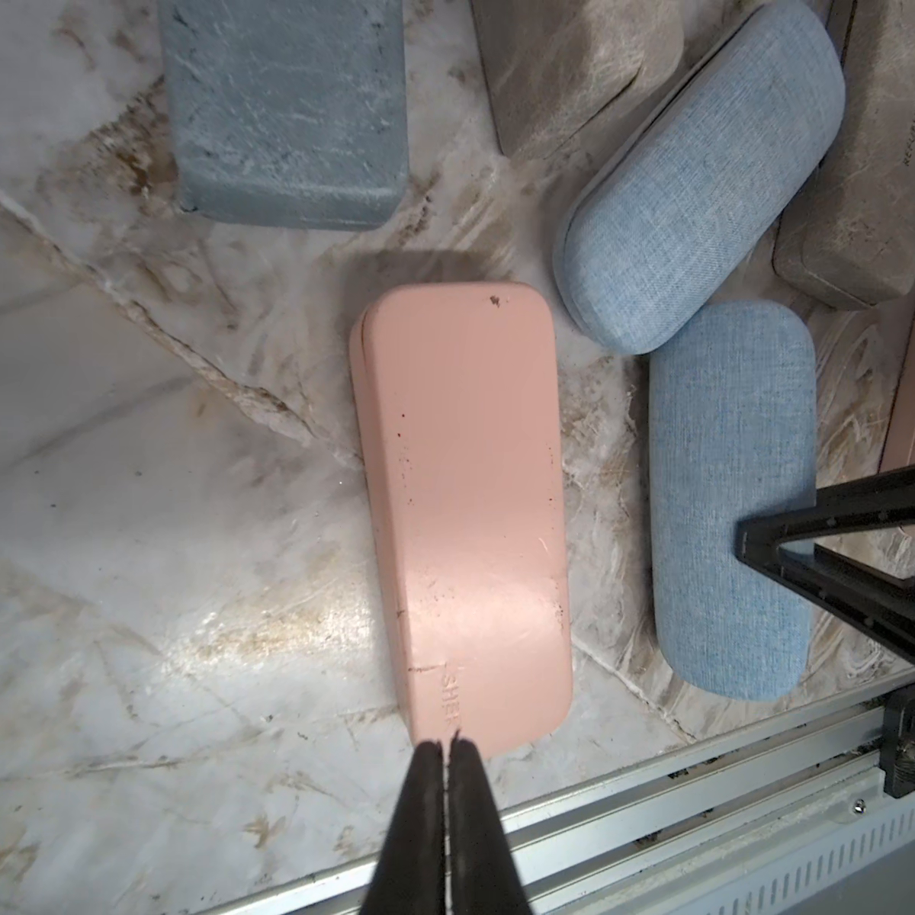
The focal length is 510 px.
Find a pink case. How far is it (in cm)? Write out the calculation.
Location: (456, 392)
Edges: (446, 284), (487, 757)
Span in pixels = sqrt((487 - 446)^2 + (757 - 284)^2) = 475 px
True span ≈ 15.8 cm
Distance from the camera = focal length * true span / span in pixels = 510 * 15.8 / 475 = 17.0 cm
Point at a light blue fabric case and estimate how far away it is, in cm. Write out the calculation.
Location: (685, 198)
Edges: (576, 321), (829, 40)
Span in pixels = sqrt((829 - 576)^2 + (321 - 40)^2) = 378 px
True span ≈ 15.2 cm
Distance from the camera = focal length * true span / span in pixels = 510 * 15.2 / 378 = 20.5 cm
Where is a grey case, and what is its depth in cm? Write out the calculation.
Location: (284, 74)
Edges: (170, 114), (405, 114)
Span in pixels = 405 - 170 = 235 px
True span ≈ 6.2 cm
Distance from the camera = focal length * true span / span in pixels = 510 * 6.2 / 235 = 13.5 cm
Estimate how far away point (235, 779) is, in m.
0.187
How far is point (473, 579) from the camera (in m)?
0.180
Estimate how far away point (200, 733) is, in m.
0.181
